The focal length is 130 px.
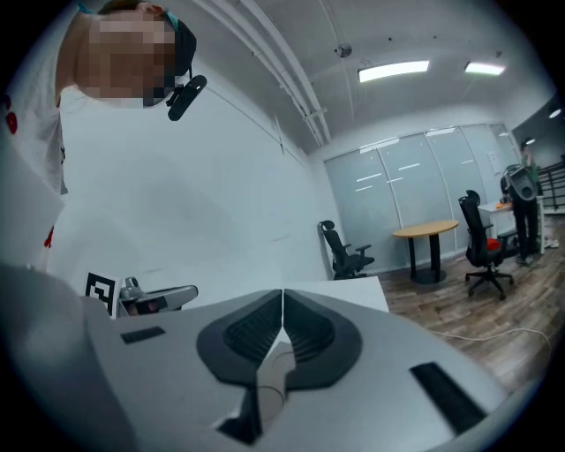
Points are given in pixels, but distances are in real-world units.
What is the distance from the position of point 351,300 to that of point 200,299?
1.991ft

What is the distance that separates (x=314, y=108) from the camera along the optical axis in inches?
58.54

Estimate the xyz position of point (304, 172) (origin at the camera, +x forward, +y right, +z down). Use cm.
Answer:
(205.4, 34.1, -86.8)

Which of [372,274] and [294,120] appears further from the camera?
[294,120]

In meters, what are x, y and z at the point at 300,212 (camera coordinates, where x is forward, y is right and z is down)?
(1.496, 0.199, -0.159)

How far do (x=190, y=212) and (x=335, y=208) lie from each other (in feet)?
7.863

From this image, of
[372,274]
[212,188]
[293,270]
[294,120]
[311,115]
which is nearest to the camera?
[212,188]

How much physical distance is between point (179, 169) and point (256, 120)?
998mm

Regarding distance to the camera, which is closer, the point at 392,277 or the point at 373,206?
the point at 392,277

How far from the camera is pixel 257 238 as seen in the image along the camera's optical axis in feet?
2.554

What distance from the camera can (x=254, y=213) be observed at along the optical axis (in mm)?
809

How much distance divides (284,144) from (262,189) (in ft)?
3.385

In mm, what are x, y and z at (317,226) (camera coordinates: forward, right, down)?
(1982, 520, 2)

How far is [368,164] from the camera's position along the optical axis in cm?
208.6

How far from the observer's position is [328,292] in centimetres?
61.7

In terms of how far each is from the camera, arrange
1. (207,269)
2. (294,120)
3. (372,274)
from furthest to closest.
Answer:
(294,120), (372,274), (207,269)

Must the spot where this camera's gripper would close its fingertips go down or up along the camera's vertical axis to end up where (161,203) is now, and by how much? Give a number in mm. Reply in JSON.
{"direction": "up", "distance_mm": 133}

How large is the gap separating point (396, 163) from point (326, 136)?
1393 mm

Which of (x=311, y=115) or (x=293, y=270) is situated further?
(x=311, y=115)

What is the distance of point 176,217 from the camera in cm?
41.0

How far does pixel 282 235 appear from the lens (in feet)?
3.396

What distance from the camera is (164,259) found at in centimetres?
34.5

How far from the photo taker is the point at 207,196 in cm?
54.8

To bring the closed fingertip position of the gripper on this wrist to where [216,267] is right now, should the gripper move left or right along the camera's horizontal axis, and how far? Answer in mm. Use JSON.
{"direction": "left", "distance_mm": 270}

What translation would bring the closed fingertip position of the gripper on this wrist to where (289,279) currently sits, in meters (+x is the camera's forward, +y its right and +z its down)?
(0.873, 0.054, 0.353)

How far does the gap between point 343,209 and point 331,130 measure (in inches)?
66.02

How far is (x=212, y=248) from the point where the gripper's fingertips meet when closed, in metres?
0.502
